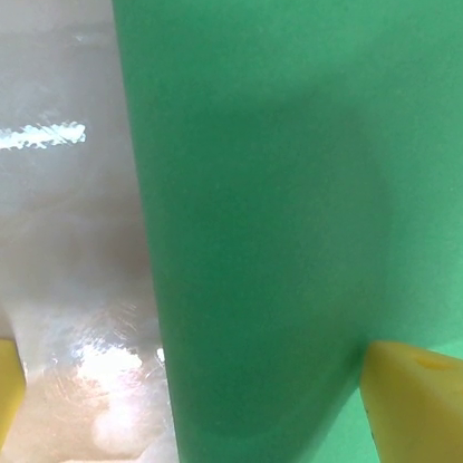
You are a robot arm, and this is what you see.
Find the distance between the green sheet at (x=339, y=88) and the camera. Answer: 7.6 cm
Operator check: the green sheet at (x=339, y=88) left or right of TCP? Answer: right
